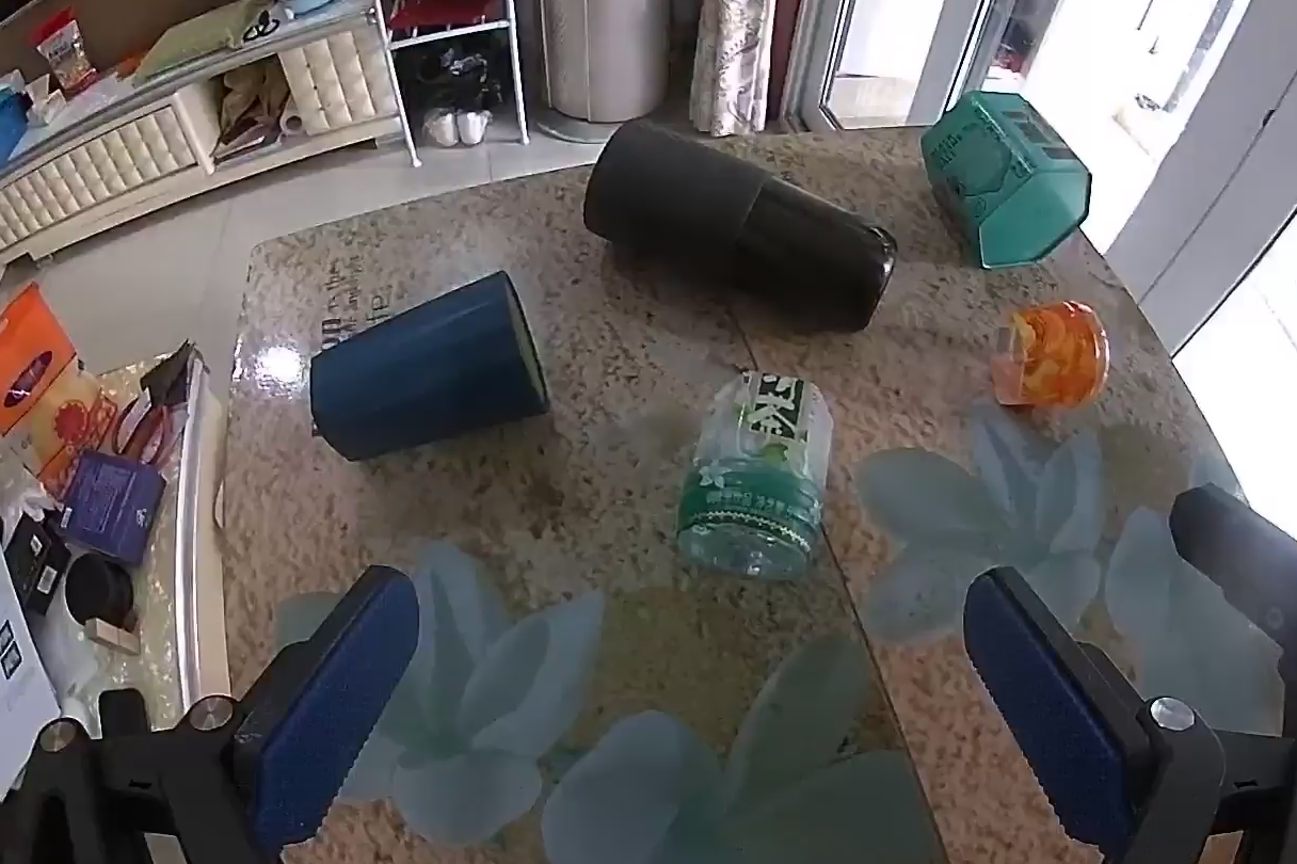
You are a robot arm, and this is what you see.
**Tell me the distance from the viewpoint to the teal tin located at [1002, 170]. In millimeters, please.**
381

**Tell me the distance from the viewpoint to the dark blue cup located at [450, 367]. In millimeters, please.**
294

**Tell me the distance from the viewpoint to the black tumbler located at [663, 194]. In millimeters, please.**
357

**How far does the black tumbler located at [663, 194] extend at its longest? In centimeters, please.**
17.8

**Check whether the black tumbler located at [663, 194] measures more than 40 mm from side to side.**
Yes.

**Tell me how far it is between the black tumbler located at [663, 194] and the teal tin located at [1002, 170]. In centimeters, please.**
22.2

